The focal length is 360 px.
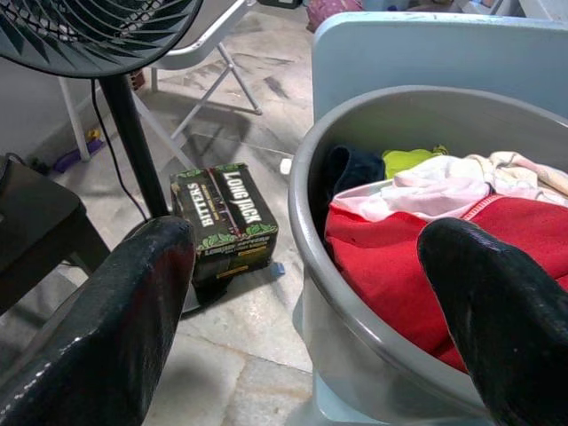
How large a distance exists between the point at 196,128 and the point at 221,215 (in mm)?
552

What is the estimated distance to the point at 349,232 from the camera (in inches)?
12.54

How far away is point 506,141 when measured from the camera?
418 millimetres

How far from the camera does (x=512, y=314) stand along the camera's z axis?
0.215 ft

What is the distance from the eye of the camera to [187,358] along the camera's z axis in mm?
832

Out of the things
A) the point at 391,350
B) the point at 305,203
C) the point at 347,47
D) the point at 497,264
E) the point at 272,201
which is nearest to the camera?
the point at 497,264

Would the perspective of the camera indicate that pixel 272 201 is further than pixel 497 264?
Yes

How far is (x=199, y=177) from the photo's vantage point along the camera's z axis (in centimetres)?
94.1

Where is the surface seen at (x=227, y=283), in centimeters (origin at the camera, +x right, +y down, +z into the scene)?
(-15.5, 18.2, 94.1)

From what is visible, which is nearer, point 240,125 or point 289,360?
point 289,360

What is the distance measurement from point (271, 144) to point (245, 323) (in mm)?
643

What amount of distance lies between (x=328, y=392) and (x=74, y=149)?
1.084 metres

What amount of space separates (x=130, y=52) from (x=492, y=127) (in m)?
0.421

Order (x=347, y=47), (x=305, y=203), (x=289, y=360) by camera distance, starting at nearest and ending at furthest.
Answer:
(x=305, y=203) < (x=347, y=47) < (x=289, y=360)

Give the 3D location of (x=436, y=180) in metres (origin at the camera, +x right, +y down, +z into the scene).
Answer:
(0.144, -0.032, 0.344)

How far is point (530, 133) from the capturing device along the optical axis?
402mm

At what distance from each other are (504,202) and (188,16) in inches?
14.61

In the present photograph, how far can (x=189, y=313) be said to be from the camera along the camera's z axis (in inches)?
35.14

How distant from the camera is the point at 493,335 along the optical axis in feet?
0.233

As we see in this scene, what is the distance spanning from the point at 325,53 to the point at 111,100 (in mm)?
370

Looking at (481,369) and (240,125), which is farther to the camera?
(240,125)

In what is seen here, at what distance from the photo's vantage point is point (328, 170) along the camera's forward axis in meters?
0.369

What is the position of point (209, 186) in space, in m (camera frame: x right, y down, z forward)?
(-0.198, -0.070, 0.926)
